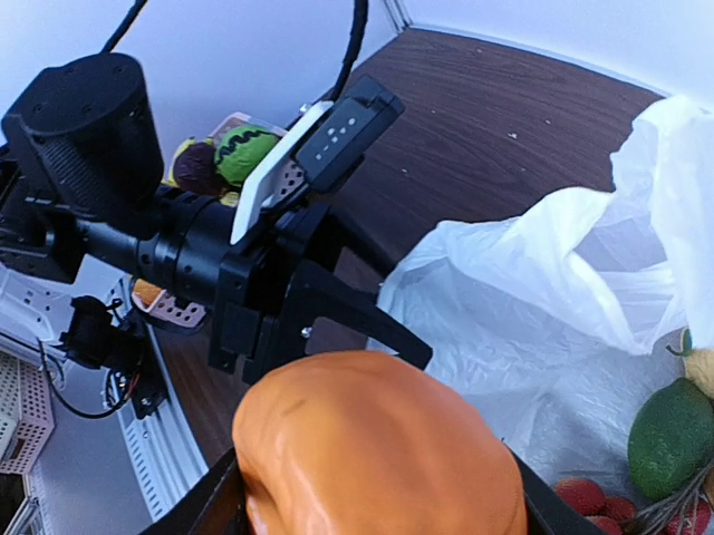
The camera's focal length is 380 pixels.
1. Would the green fruit at (669,435) be more than 9 cm from the camera in this shot? Answer 'none' if you can't see it.
yes
2. By how much does the camera's distance to the spot at (163,231) exceed its distance to the orange fruit at (379,457)? A rough figure will do. Answer 'none' if you can't see it.
11 cm
3. Estimate, in the real 3D scene, the distance from the spot at (271,175) to the spot at (408,173). A rough figure will do.
31 cm
